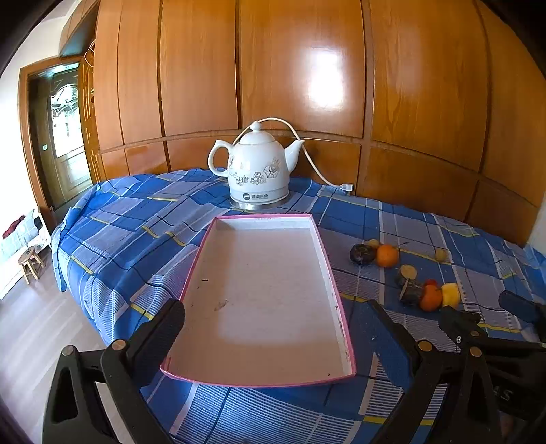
* **farther from viewpoint the spot at pixel (410, 115) vs the spot at pixel (323, 188):** the spot at pixel (323, 188)
* **lens-to-spot at pixel (312, 117) distance:** 50.8 cm
* **straight-line distance the spot at pixel (192, 171) to the spot at pixel (312, 117):** 49.2 cm
* **depth to the spot at pixel (259, 92):** 51.7 cm
